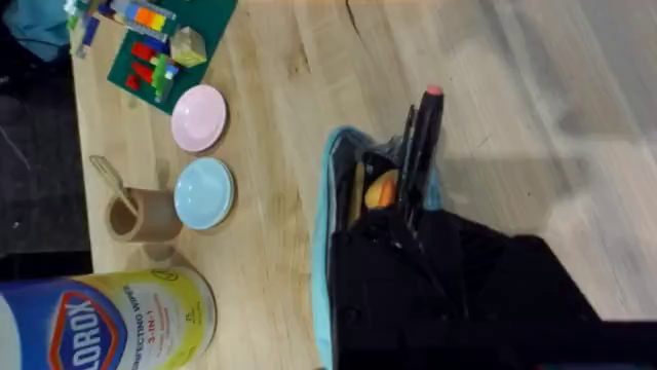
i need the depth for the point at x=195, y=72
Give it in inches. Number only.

17.9

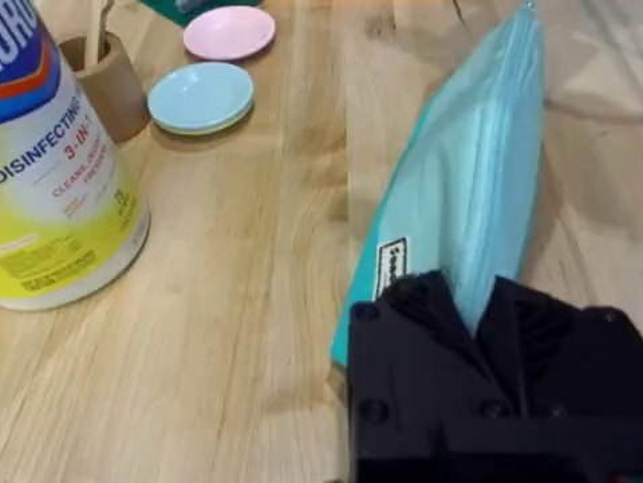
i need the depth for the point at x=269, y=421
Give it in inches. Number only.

9.4

